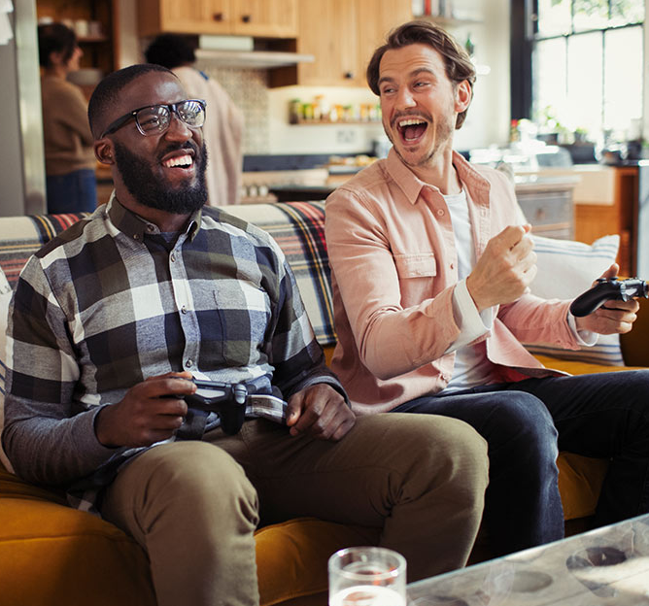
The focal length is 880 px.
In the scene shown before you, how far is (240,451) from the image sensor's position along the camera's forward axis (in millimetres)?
1456

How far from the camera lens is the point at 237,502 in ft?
3.87

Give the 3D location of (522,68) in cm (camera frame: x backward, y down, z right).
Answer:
(-753, -203, 171)

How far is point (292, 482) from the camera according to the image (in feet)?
4.74

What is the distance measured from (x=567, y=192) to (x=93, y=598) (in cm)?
311

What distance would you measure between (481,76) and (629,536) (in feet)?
22.4

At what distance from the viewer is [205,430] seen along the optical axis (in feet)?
4.78

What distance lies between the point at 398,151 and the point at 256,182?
14.7ft

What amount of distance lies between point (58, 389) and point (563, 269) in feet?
4.46

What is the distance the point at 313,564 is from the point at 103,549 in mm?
323

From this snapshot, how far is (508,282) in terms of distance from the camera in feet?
4.50

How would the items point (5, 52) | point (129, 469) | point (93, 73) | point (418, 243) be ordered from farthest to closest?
point (93, 73) → point (5, 52) → point (418, 243) → point (129, 469)

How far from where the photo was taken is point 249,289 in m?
1.54

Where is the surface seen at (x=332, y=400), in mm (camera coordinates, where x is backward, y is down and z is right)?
(-1484, 165, 14)

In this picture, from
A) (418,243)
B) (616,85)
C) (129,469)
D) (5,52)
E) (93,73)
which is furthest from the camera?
(616,85)

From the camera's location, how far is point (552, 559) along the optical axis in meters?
1.12

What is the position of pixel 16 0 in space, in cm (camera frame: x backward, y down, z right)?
(-292, -100, -102)

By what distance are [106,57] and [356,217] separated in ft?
15.7

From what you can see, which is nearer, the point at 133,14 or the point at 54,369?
the point at 54,369

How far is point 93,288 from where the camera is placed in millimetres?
1407

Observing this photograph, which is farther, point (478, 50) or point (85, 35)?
point (478, 50)

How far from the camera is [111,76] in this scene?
4.93 feet
